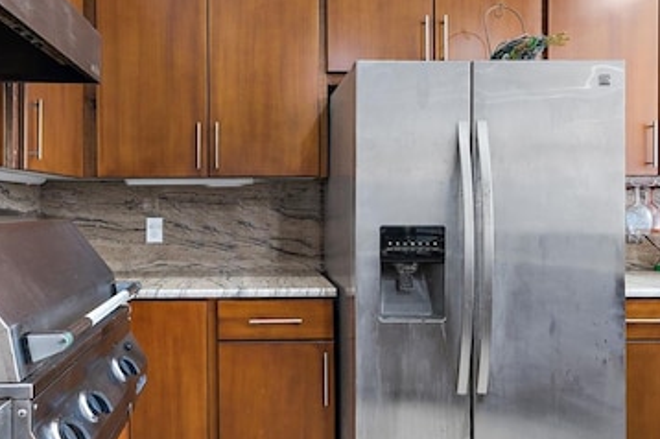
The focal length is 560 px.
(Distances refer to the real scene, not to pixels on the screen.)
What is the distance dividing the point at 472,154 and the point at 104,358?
137 centimetres

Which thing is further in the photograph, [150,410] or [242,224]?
[242,224]

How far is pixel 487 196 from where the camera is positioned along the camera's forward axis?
1959mm

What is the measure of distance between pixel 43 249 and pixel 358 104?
1.16 m

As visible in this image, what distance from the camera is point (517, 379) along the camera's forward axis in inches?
81.1

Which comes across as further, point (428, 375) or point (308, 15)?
point (308, 15)

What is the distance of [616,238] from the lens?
208 cm

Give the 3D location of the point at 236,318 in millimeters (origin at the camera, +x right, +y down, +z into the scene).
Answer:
(-386, 398, 2256)

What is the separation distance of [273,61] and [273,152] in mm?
397

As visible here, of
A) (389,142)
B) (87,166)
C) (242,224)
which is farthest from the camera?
(242,224)

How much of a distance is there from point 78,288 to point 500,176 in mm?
1428

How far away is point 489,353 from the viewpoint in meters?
2.01

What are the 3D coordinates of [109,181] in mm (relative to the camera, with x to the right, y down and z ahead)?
(-1106, -190, 2678)

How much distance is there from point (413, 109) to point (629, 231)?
60.7 inches

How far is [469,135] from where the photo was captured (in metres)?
2.00

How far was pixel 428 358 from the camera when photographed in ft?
6.63

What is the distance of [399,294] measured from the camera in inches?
81.7

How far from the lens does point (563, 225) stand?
6.74 ft

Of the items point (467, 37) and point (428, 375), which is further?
point (467, 37)

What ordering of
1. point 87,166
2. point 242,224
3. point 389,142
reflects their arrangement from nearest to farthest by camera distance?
1. point 389,142
2. point 87,166
3. point 242,224

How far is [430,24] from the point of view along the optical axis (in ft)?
8.24

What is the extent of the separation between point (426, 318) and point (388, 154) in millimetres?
583

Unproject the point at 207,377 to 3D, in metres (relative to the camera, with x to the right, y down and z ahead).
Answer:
(-0.50, 0.64, 2.25)
